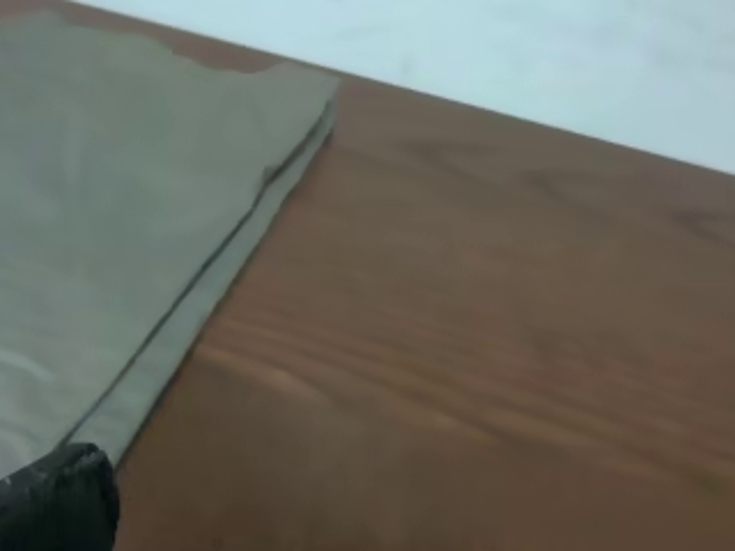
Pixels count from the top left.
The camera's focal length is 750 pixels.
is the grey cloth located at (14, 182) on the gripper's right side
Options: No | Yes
No
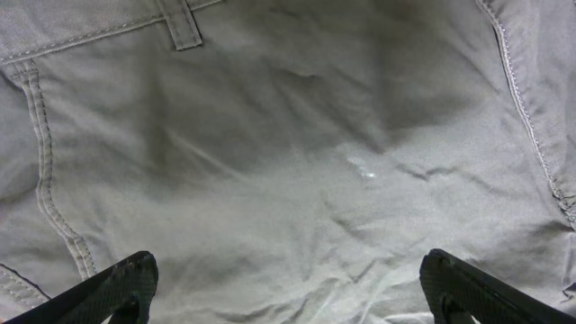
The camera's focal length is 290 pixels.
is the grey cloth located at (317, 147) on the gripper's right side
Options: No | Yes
Yes
